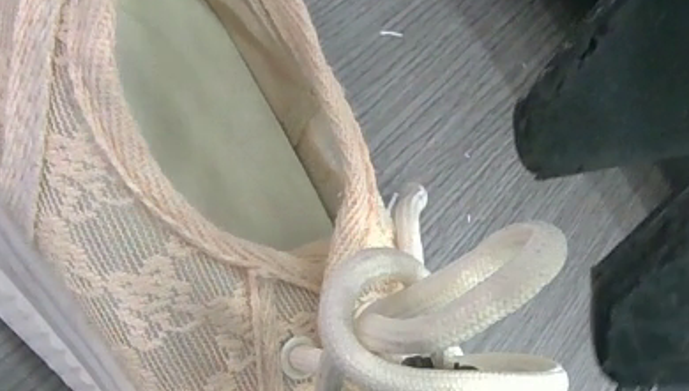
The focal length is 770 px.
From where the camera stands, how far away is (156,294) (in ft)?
0.456

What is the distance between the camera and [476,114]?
0.963 ft

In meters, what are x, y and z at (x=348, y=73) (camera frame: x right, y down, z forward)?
(0.002, -0.040, 0.260)

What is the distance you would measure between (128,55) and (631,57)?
0.288 feet

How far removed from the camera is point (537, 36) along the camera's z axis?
1.071 ft

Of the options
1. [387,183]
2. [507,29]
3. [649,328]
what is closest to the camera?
[649,328]

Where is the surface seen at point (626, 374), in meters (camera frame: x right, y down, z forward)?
(0.029, 0.018, 0.074)

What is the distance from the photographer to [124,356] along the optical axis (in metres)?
0.143

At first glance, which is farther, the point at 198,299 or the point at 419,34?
the point at 419,34

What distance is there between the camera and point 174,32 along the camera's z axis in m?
0.152

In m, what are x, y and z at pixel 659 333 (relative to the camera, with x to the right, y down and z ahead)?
(0.031, 0.013, 0.071)

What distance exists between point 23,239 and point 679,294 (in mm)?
115

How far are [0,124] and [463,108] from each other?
185 millimetres

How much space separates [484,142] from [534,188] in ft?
0.102

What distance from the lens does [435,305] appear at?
0.341 ft

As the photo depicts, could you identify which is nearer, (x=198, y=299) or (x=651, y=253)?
(x=651, y=253)

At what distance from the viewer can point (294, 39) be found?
149 millimetres

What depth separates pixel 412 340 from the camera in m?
0.104

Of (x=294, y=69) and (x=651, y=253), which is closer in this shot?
(x=651, y=253)

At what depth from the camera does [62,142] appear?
0.132 m

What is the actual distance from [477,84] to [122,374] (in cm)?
19.2

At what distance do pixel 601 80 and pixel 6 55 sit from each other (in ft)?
0.314

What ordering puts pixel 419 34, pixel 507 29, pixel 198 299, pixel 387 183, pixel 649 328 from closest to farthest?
pixel 649 328, pixel 198 299, pixel 387 183, pixel 419 34, pixel 507 29
